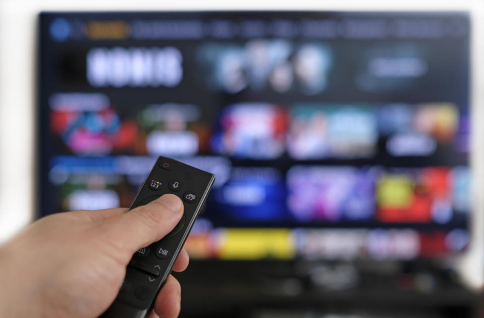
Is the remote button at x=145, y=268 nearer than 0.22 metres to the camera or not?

nope

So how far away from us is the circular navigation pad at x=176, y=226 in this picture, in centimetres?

31.2 centimetres

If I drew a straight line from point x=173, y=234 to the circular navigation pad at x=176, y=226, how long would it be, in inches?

0.2 inches

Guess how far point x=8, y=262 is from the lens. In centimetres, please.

26.6 centimetres

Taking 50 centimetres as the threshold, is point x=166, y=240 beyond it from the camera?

nope

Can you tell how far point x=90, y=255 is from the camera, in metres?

0.283 metres

